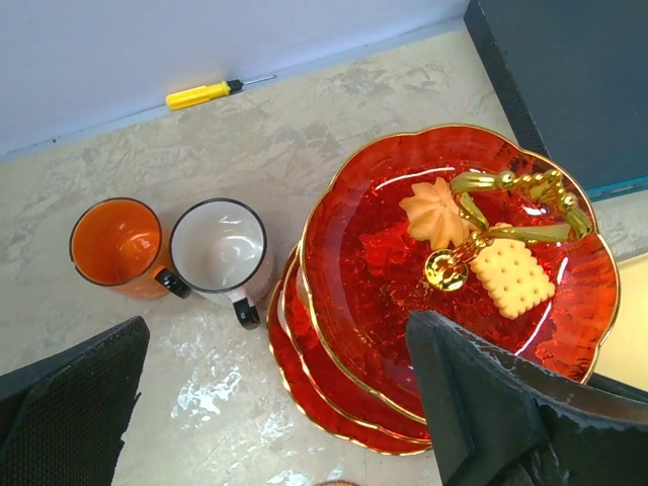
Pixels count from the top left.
| the gold handle @ (519,190) camera distance | 9 inches. |
| the flower cookie @ (436,212) camera range | 10 inches. |
| closer: pixel (271,49) or the square biscuit @ (512,275) | The square biscuit @ (512,275). |
| measured distance the yellow screwdriver @ (200,93) to pixel (274,235) | 9 inches. |
| shallower of pixel (354,317) and pixel (51,231) | Pixel (354,317). |
| pixel (274,235) z distance from camera | 19 inches. |
